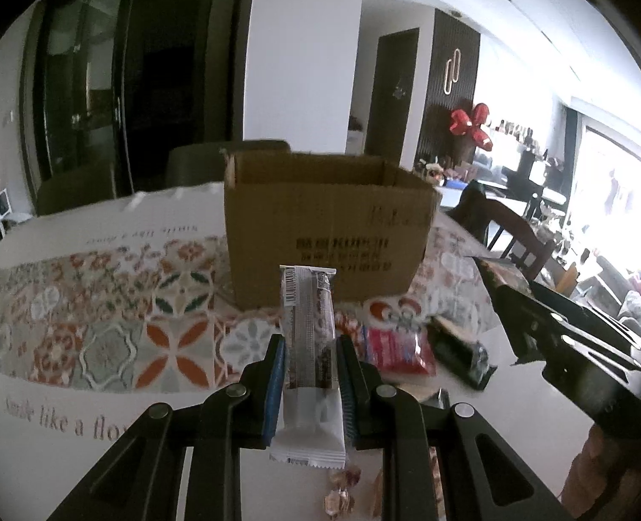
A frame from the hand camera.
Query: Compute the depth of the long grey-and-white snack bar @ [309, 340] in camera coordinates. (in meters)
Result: 0.116
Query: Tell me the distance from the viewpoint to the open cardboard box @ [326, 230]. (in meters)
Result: 0.253
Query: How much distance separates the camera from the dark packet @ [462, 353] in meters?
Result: 0.250
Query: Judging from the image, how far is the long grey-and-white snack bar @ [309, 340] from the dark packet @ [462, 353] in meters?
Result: 0.223
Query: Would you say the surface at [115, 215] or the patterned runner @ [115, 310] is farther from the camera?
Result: surface at [115, 215]
